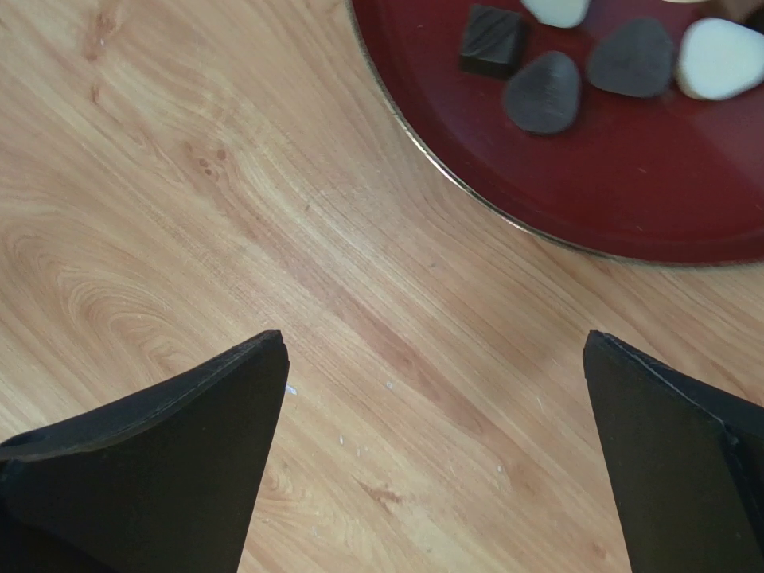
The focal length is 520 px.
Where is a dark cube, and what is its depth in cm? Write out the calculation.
Pixel: (493, 44)
Edge pixels: (464, 36), (524, 49)
Apparent span = √((524 - 464)² + (49 - 36)²) = 61 px
Real span ≈ 2.7 cm
Depth = focal length · real span / apparent span = 520 · 2.7 / 61 = 23.0 cm
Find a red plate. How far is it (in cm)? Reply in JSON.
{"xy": [684, 181], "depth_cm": 22.6}
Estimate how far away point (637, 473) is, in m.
0.108
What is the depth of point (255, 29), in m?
0.253
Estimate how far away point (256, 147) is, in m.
0.259
